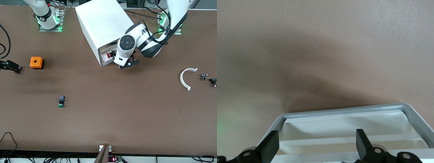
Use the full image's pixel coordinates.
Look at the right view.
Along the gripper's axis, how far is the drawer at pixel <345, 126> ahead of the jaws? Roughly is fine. 103 millimeters
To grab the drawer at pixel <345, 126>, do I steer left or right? right
